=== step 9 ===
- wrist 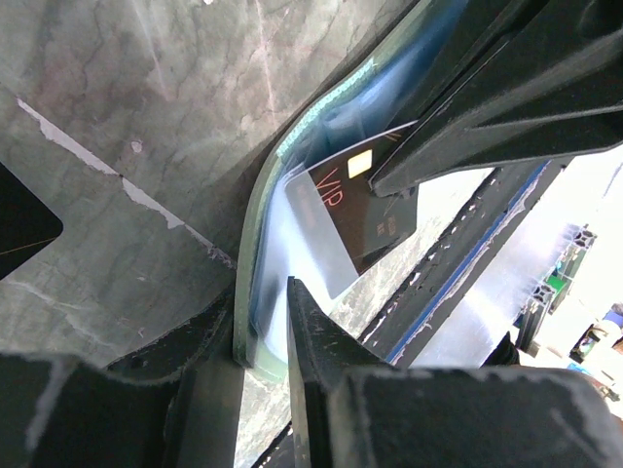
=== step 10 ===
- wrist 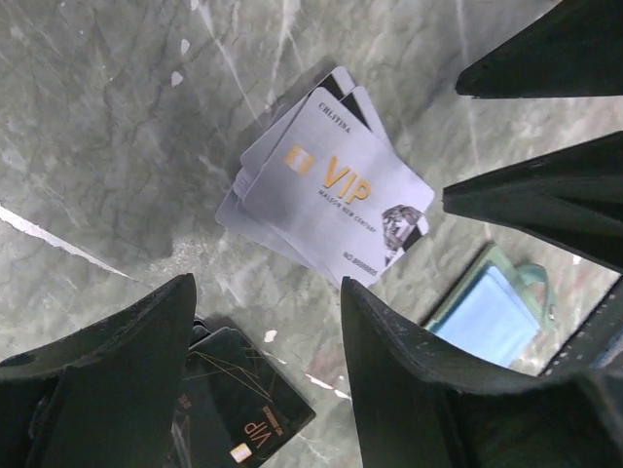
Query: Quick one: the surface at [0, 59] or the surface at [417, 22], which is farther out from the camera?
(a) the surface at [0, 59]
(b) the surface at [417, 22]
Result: (b)
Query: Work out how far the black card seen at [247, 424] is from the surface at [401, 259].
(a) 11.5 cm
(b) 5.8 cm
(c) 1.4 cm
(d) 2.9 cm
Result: (a)
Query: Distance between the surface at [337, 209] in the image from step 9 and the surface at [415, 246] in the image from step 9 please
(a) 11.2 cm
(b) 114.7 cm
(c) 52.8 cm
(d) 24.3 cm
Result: (a)
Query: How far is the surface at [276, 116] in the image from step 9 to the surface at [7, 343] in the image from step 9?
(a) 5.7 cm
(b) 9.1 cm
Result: (b)
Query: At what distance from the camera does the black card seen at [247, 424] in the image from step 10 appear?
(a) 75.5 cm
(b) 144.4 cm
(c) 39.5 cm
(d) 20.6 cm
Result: (d)
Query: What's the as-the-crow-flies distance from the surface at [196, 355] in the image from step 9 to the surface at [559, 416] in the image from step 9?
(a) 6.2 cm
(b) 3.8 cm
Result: (a)
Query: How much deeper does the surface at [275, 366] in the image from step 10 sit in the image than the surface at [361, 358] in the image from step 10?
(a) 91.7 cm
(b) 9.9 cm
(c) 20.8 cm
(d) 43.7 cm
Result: (b)
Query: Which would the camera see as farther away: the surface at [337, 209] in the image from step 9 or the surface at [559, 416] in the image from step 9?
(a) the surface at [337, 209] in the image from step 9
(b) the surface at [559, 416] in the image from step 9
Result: (a)
